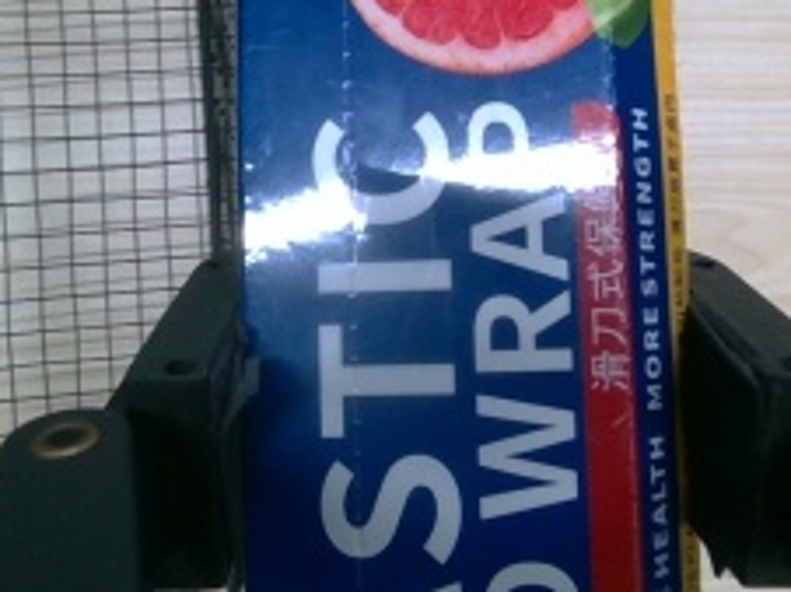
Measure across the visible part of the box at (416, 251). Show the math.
True span ≈ 4.7 cm
Endpoints: (245, 254), (679, 248)
Span in pixels = sqrt((679 - 245)^2 + (254 - 248)^2) = 434 px
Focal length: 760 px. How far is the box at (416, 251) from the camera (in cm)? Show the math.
Distance from the camera = focal length * true span / span in pixels = 760 * 4.7 / 434 = 8.2 cm
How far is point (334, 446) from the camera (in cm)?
8.0
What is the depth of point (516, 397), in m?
0.08
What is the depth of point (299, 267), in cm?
8.2
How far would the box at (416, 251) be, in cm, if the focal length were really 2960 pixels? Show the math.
Distance from the camera = focal length * true span / span in pixels = 2960 * 4.7 / 434 = 32.1 cm
